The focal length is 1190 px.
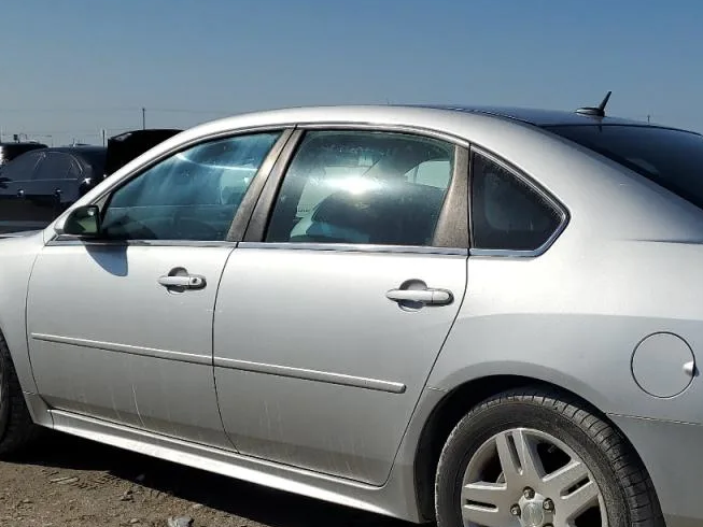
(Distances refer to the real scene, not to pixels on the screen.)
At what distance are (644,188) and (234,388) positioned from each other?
62.2 inches

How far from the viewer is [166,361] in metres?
4.35

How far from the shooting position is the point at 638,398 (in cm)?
301

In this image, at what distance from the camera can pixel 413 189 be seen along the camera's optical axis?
12.4ft

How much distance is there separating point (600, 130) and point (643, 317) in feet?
3.35

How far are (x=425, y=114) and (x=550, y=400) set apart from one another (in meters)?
1.15

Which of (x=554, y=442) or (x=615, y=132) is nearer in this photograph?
(x=554, y=442)

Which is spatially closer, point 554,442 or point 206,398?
point 554,442

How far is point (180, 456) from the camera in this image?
4447 millimetres

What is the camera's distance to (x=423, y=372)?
3.50 metres

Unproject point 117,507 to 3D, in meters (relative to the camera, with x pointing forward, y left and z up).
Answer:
(4.72, 0.91, -0.95)

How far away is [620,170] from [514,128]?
41 cm

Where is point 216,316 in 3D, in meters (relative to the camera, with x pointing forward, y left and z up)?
(4.15, 0.46, -0.18)

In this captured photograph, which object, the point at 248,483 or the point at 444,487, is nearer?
the point at 444,487

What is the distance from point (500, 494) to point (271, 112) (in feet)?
5.84

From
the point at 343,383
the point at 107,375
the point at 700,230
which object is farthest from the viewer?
the point at 107,375

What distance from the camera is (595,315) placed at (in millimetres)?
3127

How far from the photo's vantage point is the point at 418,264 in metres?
3.60

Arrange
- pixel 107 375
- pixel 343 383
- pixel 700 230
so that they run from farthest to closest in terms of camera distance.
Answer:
pixel 107 375 > pixel 343 383 > pixel 700 230

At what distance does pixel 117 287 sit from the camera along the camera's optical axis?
459 cm

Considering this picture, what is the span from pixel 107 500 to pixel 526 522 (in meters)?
2.10

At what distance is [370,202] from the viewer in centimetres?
390

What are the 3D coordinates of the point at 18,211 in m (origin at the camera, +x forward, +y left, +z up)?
(16.83, 4.46, 0.68)
